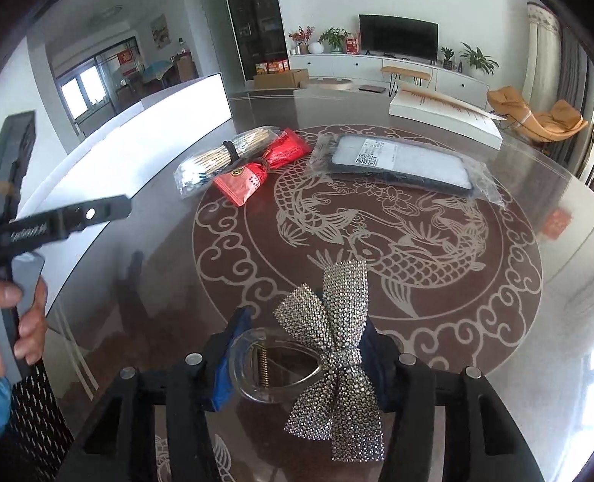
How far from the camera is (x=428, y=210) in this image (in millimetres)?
191

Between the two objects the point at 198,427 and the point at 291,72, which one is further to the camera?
the point at 291,72

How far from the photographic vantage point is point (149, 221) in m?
0.236

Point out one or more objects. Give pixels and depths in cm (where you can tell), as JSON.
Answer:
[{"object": "swabs", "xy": [222, 160], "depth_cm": 24.4}, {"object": "rhinestone bow", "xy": [329, 335]}, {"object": "case", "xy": [401, 160], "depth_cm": 22.5}, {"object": "red packet", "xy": [257, 172], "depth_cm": 21.8}, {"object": "dark patterned table", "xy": [466, 297], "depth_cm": 13.3}]

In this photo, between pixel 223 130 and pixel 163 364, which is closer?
pixel 163 364

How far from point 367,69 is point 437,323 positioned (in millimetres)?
2898

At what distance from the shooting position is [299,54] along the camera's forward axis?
2310 millimetres

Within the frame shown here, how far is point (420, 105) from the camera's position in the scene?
320 millimetres

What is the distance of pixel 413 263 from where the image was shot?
0.159 m

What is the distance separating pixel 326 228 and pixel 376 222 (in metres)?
0.043

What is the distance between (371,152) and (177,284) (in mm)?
235

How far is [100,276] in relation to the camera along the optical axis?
0.193 m

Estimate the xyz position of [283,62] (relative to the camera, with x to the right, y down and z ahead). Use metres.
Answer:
(-0.172, -2.289, 2.355)

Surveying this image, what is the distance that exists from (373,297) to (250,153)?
207mm

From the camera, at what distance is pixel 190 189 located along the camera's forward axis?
0.242 metres

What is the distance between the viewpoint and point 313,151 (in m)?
0.249

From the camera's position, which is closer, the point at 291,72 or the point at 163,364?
the point at 163,364

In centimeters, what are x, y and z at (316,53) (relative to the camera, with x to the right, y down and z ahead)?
(23.9, -235.9, 222.4)
